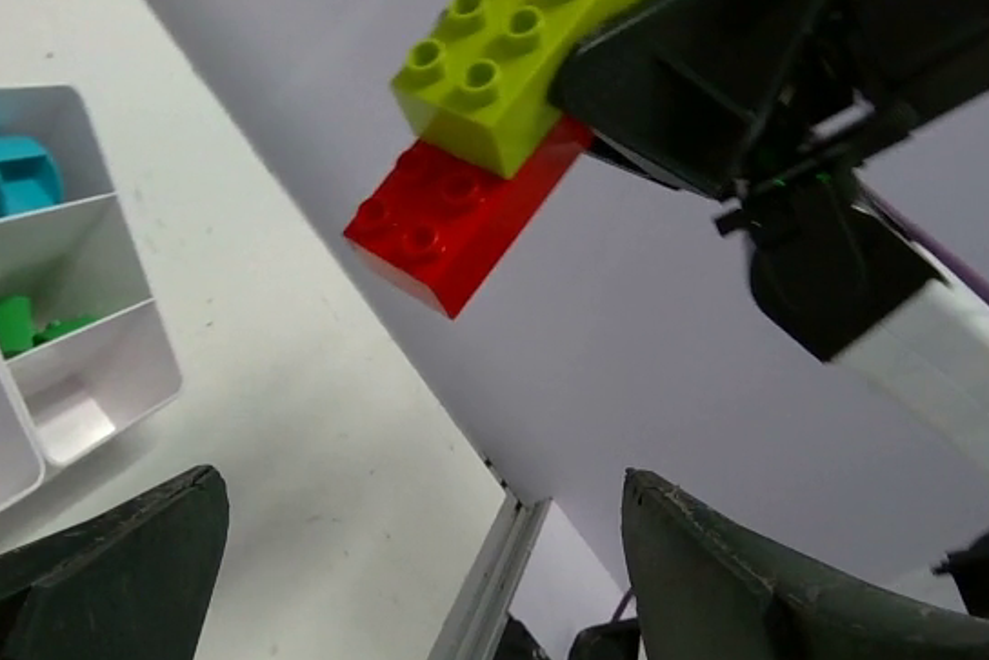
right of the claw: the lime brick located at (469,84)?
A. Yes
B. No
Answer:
A
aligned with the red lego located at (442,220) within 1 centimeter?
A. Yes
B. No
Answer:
B
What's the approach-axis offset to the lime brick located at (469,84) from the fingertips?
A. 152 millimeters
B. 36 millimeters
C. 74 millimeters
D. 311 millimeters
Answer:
C
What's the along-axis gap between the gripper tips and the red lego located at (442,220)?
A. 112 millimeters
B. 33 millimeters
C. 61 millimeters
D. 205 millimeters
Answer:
C
